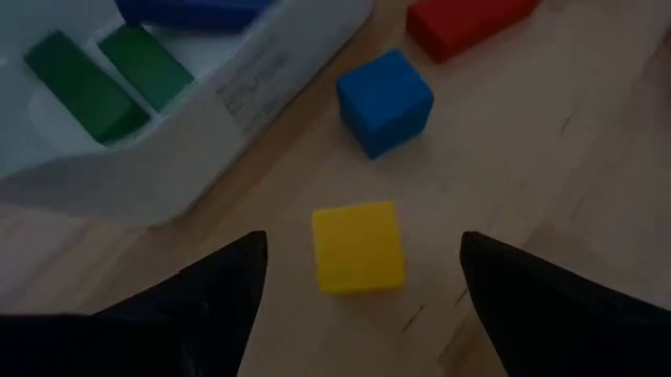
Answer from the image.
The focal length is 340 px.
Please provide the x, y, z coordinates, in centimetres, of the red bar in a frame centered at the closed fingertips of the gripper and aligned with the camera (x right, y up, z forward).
4.9, 9.9, 5.2
